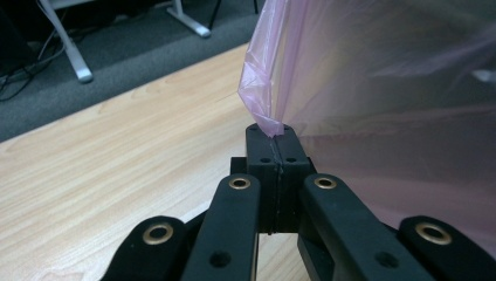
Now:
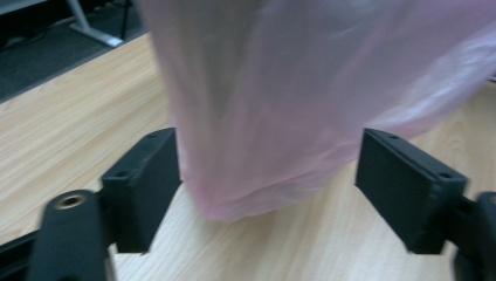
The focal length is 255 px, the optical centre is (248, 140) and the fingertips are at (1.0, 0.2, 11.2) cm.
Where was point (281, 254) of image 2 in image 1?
out of view
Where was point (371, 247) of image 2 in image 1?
out of view
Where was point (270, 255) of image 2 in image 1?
out of view
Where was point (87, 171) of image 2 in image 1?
[163, 212]
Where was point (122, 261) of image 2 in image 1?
out of view
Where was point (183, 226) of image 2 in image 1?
out of view
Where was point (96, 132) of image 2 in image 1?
[178, 162]
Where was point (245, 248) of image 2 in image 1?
out of view
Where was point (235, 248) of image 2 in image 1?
out of view
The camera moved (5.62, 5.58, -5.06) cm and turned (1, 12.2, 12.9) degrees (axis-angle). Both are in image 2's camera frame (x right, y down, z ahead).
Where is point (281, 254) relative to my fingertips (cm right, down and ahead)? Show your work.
In image 1: out of view, so can't triangulate
Depth by eye: about 20.3 cm
Right of the camera = (x - centre x) * depth / focal length = (281 - 248) * 20.3 / 255 = 2.6 cm
Down from the camera = (y - centre y) * depth / focal length = (254 - 140) * 20.3 / 255 = 9.1 cm
From the fingertips = (right, down, depth) - fingertips = (2.6, 9.1, 20.3) - (1.0, 0.2, 11.2) = (1.6, 8.9, 9.1) cm
Is that point where the fingertips would close? no
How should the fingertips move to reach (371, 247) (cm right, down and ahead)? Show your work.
In image 1: out of view, so can't triangulate
Depth by eye: about 20.9 cm
Right of the camera: about 10.2 cm
Down from the camera: about 8.9 cm
From the fingertips = (right, down, depth) - fingertips = (10.2, 8.9, 20.9) - (1.0, 0.2, 11.2) = (9.2, 8.7, 9.7) cm
Is that point where the fingertips would close? no
